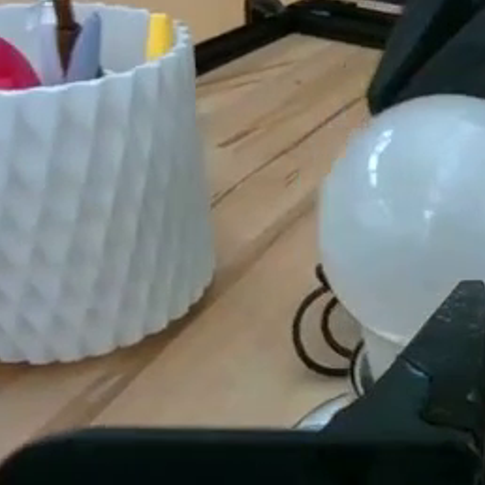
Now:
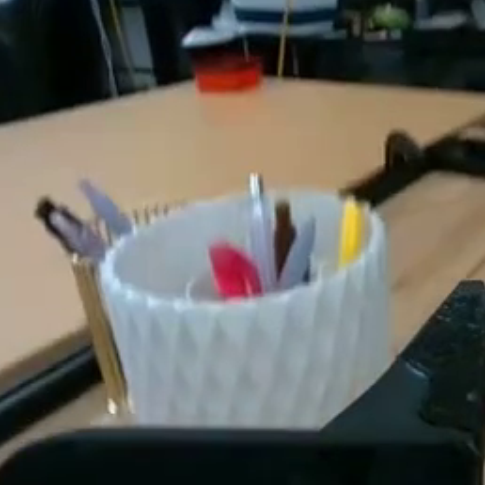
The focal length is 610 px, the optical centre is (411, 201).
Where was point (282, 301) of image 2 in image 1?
[54, 93]
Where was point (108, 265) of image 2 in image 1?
out of view
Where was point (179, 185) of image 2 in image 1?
hidden
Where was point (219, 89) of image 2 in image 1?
out of view
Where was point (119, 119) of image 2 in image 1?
out of view
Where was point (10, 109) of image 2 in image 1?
out of view
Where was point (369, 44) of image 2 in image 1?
out of view
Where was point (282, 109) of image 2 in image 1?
out of view
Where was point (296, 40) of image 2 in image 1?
out of view
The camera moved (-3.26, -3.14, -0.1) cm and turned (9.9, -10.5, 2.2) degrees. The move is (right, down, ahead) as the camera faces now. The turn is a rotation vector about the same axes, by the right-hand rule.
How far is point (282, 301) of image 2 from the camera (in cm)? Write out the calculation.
In image 1: (54, 93)
Lens distortion: small
Corrected for the turn = (54, 93) rotated by (-9.9, 10.5, -2.2) degrees = (193, 215)
Shift in x = 193 − 282 = -89 px
Pixels from centre = 193 − 411 = -218 px
Depth = (focal length × move right − pixels from centre × move ahead) / shift = (610 × (-3.26) − (-218) × (-0.1)) / (-89) = (-1988.6 − 21.8) / (-89) = -2010.4 / (-89) = 22.6 cm
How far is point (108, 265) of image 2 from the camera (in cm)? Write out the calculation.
In image 1: out of view, so can't triangulate
Estimated depth ≈ 24.4 cm
